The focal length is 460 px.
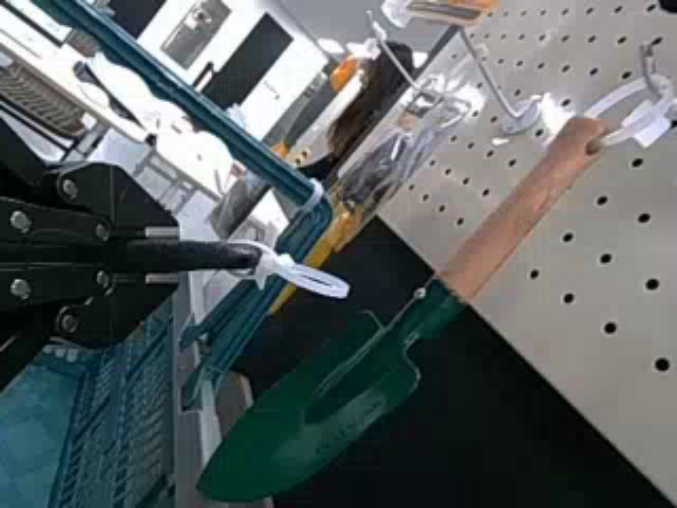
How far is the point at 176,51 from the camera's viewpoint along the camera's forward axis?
2907 mm

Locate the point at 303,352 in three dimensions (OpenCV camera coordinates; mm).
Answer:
(-38, 108, 509)

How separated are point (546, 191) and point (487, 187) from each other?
0.579ft

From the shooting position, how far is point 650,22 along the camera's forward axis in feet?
1.017

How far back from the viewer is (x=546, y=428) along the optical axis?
241mm

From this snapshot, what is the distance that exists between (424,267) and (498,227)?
247 millimetres

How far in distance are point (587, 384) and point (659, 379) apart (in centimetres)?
3.1

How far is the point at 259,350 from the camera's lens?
1.921ft

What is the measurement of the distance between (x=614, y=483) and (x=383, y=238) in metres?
0.326

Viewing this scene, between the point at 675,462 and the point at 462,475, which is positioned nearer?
the point at 675,462

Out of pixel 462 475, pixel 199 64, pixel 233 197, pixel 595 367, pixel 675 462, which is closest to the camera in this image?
pixel 675 462

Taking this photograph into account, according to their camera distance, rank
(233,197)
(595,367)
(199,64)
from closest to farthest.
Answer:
1. (595,367)
2. (233,197)
3. (199,64)

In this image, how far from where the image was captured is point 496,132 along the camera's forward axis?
1.233 feet

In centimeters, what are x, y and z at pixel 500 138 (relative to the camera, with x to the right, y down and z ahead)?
(13.2, -9.4, 36.6)

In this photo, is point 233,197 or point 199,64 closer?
point 233,197

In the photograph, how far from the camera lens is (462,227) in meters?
0.346

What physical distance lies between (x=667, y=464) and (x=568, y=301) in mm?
94

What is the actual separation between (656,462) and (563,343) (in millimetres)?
68

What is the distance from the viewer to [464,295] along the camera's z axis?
18.2 cm

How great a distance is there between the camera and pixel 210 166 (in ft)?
5.299

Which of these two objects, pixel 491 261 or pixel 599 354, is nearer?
pixel 491 261

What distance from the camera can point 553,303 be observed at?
25.3 cm

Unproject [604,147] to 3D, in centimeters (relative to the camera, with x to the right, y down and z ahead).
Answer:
(10.5, -4.2, 17.4)
